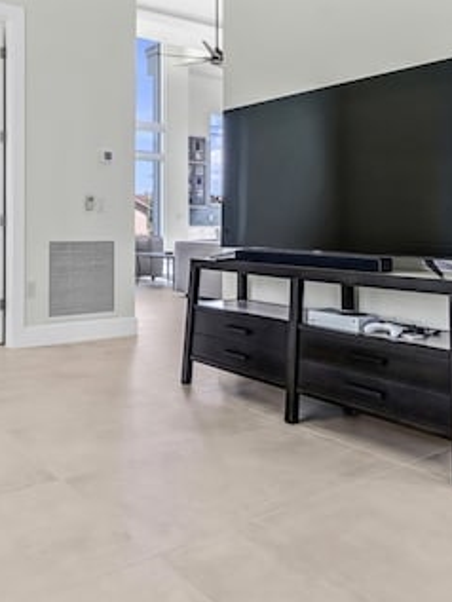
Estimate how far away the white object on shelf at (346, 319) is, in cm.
266.4
